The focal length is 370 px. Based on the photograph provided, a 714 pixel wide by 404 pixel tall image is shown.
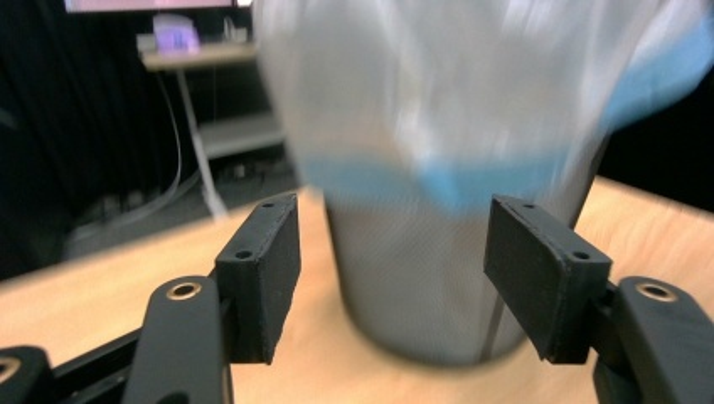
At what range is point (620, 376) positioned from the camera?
0.205 ft

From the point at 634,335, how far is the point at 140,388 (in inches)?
2.82

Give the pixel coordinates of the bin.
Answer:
(421, 285)

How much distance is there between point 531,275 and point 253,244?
2.38 inches

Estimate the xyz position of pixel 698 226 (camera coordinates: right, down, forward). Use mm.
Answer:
(453, 32, 482)

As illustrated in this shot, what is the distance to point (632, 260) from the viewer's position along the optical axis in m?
0.422

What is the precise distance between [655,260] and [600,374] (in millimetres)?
468

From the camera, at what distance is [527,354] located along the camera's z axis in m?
0.343

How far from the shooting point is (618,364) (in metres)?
0.063

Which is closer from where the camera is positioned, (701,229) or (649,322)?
(649,322)

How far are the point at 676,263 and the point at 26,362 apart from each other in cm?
55.4

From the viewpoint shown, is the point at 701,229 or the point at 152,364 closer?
the point at 152,364

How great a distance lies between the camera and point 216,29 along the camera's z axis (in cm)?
158.3

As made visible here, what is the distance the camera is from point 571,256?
0.230 ft

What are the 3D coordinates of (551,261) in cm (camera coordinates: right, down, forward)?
(3.9, 1.2, 7.3)

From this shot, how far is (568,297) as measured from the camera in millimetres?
70

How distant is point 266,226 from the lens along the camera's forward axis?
83mm

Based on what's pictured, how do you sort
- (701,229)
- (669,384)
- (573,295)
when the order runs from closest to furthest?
(669,384)
(573,295)
(701,229)
